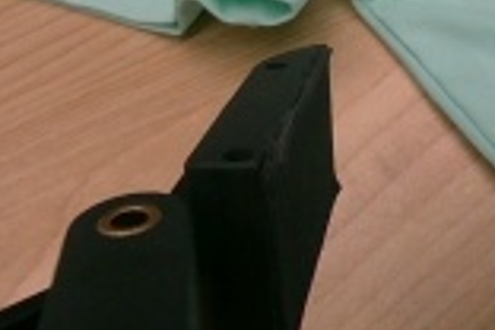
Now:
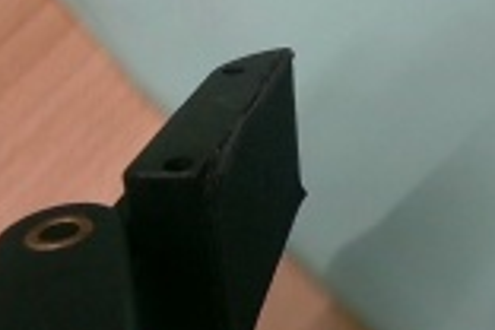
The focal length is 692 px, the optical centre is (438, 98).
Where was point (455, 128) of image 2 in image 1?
out of view
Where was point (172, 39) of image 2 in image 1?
out of view
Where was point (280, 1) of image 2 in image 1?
out of view
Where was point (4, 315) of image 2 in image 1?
on the gripper
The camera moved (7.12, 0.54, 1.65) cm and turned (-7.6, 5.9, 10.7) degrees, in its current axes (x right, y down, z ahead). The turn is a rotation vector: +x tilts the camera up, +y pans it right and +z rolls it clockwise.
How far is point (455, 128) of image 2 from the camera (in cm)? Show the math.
Same point in image 1: out of view, so can't triangulate
Depth by eye ≈ 13.5 cm
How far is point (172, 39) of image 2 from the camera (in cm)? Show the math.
Same point in image 1: out of view, so can't triangulate
Depth by eye ≈ 14.5 cm
